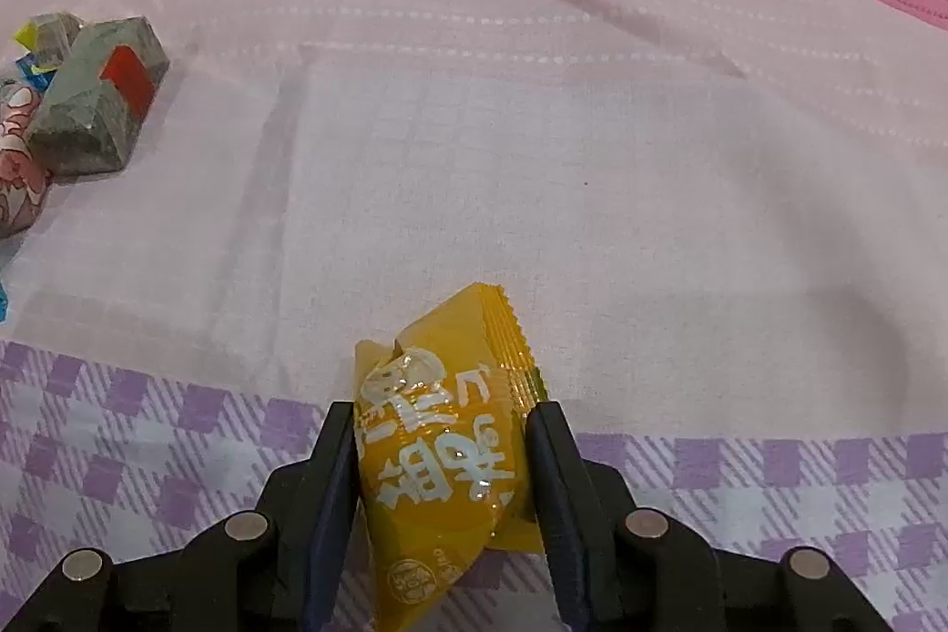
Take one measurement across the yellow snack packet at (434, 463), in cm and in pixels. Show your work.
True size ≈ 3.1 cm
Endpoints: (360, 470), (526, 455)
Size in pixels = sqrt((526 - 360)^2 + (470 - 455)^2) = 167 px
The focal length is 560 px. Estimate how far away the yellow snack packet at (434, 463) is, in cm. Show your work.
Distance from the camera = focal length * true size / size in pixels = 560 * 3.1 / 167 = 10.4 cm
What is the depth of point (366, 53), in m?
0.190
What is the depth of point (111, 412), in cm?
13.4
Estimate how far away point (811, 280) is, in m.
0.141
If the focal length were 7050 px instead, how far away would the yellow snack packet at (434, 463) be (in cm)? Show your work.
Distance from the camera = focal length * true size / size in pixels = 7050 * 3.1 / 167 = 130.9 cm
